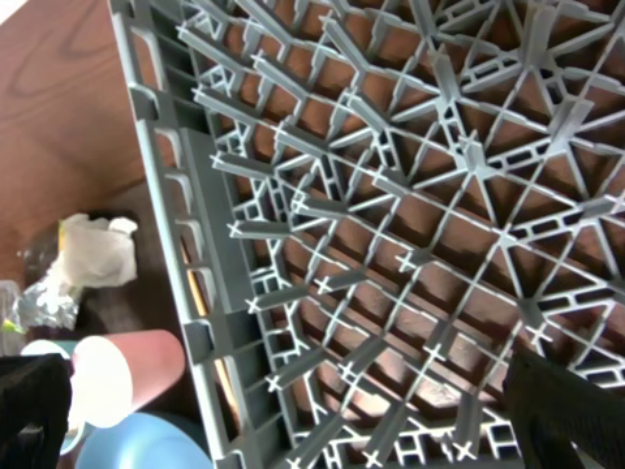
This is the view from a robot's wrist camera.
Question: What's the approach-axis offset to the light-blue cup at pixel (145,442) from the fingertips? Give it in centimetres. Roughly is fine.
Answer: 23 cm

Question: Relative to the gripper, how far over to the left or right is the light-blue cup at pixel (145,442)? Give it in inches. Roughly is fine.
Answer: Left 6 in

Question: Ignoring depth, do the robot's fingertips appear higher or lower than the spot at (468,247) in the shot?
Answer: Lower

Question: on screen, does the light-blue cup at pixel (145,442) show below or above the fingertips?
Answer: Below

